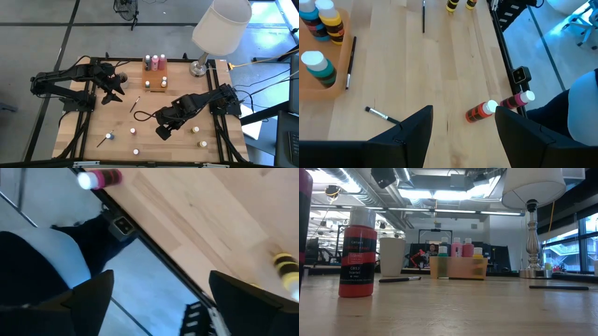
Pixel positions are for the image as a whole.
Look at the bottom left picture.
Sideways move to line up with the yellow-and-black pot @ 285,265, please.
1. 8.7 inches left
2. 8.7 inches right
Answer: 2
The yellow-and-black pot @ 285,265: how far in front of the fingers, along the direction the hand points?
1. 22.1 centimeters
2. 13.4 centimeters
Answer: 2
